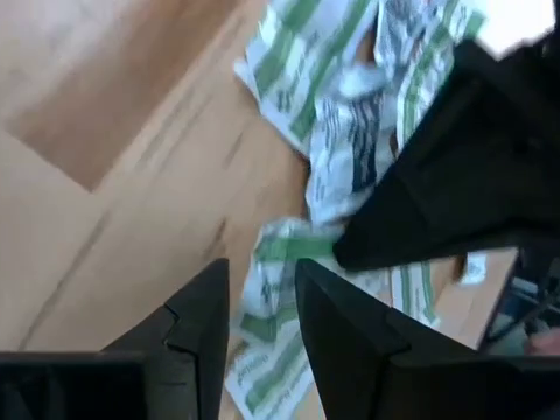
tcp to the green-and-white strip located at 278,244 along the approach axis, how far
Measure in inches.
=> 0.5
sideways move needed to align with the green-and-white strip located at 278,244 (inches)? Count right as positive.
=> 0.2
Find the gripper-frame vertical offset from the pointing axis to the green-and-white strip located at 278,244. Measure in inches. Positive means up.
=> 0.2
